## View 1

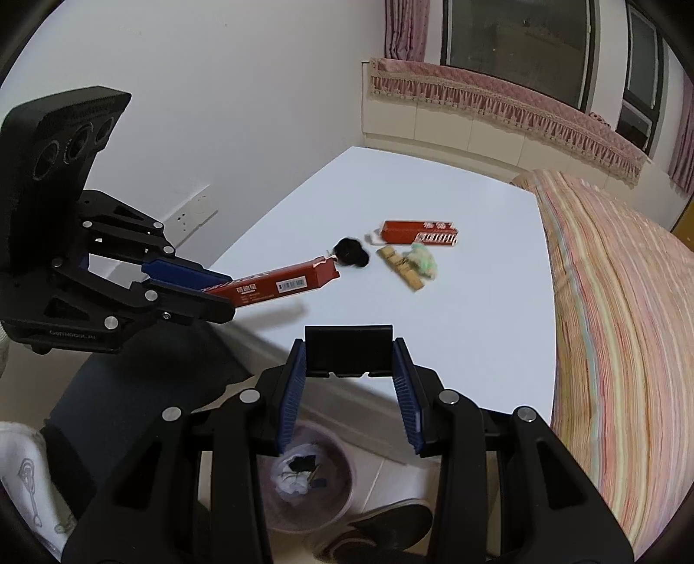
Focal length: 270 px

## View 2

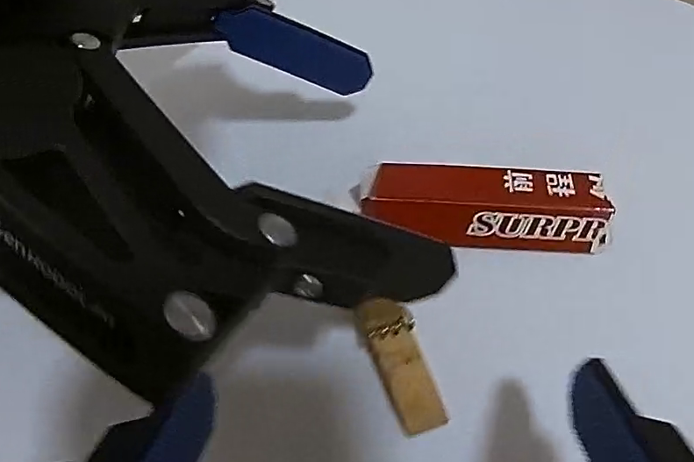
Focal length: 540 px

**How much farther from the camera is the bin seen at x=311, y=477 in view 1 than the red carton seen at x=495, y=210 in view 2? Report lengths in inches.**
12.2

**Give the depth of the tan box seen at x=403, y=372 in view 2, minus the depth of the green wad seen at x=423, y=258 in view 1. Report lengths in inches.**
-3.8

